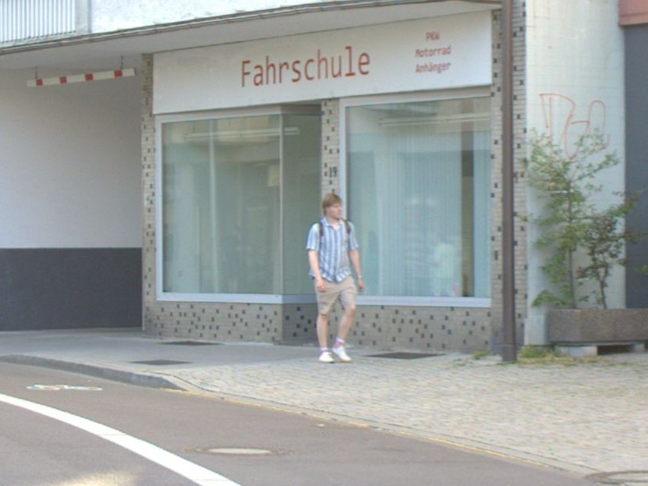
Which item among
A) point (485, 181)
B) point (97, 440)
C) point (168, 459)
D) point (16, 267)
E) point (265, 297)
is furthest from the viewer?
point (16, 267)

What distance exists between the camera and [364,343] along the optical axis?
98.2ft

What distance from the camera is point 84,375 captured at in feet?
92.2

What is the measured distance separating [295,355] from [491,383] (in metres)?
3.98

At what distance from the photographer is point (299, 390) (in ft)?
84.5

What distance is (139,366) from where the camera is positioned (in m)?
29.8

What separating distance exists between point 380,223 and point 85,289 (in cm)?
898

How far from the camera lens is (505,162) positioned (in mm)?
30745

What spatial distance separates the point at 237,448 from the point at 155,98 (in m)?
21.1

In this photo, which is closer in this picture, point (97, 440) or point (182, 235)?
point (97, 440)

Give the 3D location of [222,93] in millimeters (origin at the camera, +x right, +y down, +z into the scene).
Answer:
(-1295, -1903, 34256)

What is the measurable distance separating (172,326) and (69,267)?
576 centimetres

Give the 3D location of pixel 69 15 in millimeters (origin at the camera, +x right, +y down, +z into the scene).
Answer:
(-3597, -3187, 37694)

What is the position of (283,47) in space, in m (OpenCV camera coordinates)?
(-0.50, -2.39, 33.08)

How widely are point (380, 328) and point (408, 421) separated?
348 inches

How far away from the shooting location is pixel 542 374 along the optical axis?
26.2 m

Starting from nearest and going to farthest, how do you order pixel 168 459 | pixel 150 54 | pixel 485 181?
pixel 168 459, pixel 485 181, pixel 150 54

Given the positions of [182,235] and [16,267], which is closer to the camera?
[182,235]

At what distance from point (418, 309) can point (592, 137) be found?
3.19 meters

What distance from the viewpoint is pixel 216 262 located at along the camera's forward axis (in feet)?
117

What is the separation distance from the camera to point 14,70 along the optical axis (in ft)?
128

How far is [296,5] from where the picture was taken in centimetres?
3066

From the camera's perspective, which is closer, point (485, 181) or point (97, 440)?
point (97, 440)
